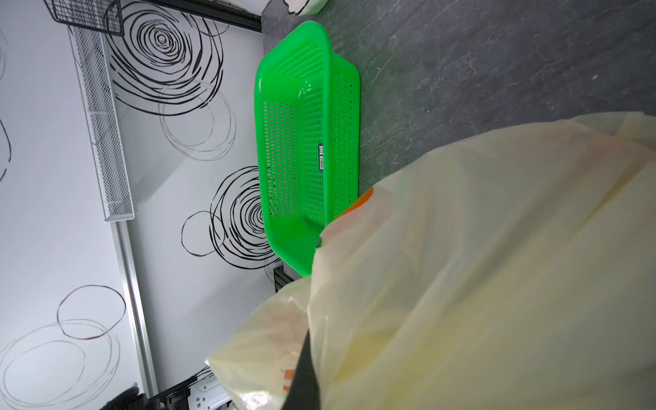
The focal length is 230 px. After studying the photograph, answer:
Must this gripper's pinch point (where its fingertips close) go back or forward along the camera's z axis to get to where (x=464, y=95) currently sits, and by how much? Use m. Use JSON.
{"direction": "forward", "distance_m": 0.161}

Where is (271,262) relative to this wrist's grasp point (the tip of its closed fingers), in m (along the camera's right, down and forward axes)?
(-0.175, 0.140, 0.700)

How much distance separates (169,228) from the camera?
2.022 ft

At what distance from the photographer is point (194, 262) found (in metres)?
0.658

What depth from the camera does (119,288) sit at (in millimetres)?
561

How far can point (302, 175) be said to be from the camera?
0.556 metres

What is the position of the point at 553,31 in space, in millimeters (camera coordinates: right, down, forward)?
(199, -138, 196)

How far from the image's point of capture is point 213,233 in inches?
26.85

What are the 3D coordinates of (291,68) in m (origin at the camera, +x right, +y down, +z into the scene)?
(-0.057, -0.241, 0.438)

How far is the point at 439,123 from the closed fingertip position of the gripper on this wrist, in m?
0.278

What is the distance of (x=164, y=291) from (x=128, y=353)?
155 millimetres

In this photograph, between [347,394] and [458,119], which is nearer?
[347,394]

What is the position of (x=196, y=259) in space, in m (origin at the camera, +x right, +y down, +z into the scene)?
(-0.361, 0.148, 0.660)

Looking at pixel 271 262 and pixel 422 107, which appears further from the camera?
pixel 271 262

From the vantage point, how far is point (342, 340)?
0.077 meters

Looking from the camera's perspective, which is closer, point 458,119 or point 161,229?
point 458,119

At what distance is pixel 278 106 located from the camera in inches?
20.12

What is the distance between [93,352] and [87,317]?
8.4cm

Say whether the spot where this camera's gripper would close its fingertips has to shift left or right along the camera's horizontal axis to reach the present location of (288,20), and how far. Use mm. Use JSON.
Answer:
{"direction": "left", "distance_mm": 75}

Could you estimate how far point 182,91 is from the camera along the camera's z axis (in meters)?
0.611

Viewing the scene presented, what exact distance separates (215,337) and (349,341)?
0.791 m

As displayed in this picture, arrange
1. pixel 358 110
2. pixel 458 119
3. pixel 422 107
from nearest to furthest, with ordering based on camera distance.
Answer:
1. pixel 458 119
2. pixel 422 107
3. pixel 358 110

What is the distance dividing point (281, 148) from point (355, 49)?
9.68 inches

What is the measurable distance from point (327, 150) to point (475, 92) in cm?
17.8

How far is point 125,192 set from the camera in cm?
49.9

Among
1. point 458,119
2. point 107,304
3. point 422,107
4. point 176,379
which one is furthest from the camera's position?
point 176,379

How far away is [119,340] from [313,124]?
0.688 metres
